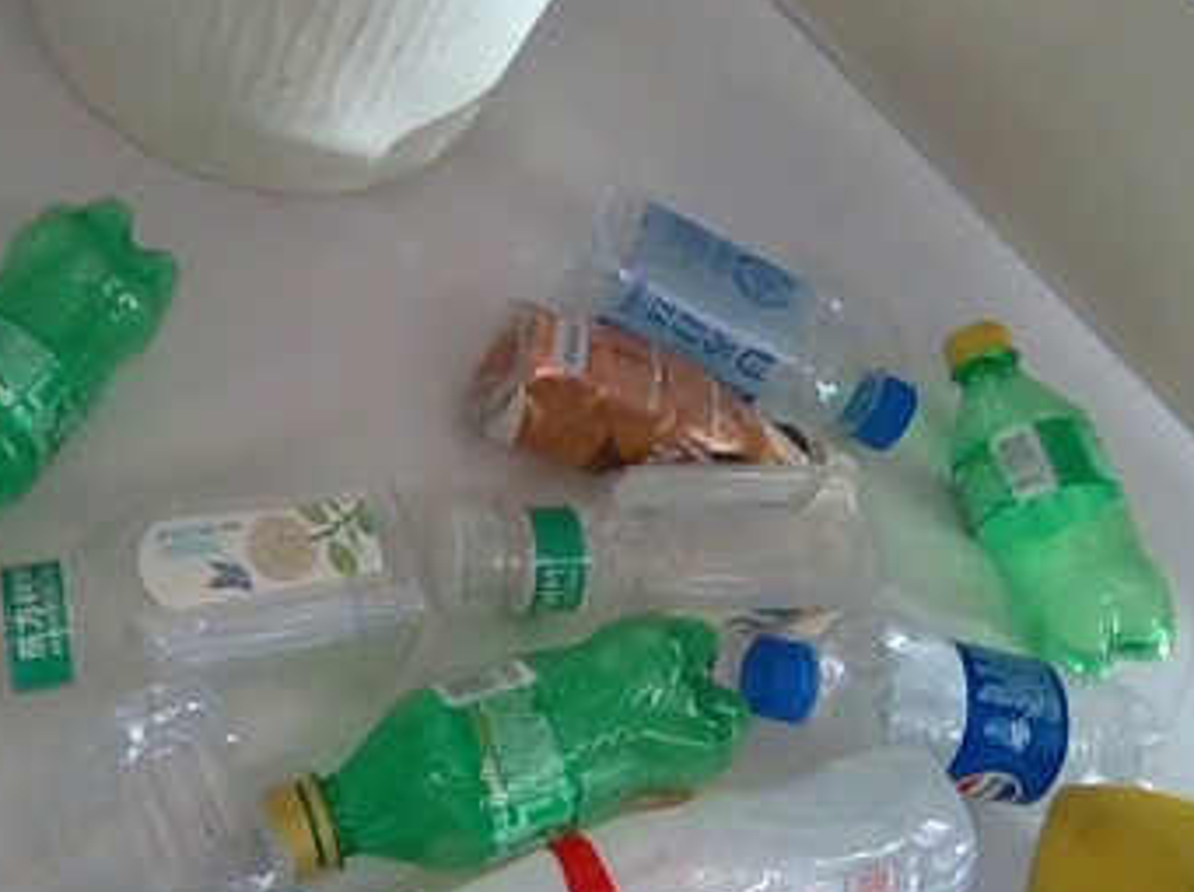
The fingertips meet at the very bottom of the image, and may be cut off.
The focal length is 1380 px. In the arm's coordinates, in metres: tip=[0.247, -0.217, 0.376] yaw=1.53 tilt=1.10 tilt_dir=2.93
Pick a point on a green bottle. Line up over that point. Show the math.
Green bottle: pixel (502, 757)
Spot straight below the gripper: below the image
Error right in the image ~ 0.126 m
Error up in the image ~ 0.121 m
Image right, in the arm's axes = (cos(yaw), sin(yaw)) = (cos(1.53), sin(1.53)) = (0.041, 0.999)
Image up, in the arm's axes = (-sin(yaw), cos(yaw)) = (-0.999, 0.041)
Move = error right * image right + error up * image up = 0.126 * (0.041, 0.999) + 0.121 * (-0.999, 0.041) = (-0.116, 0.131) m
Goal = tip + move = (0.247, -0.217) + (-0.116, 0.131) = (0.131, -0.086) m
Distance to move = sqrt((-0.116)**2 + 0.131**2) = 0.175 m
Lined up before moving (within 0.02 m)? 0.175 >= 0.02, so no
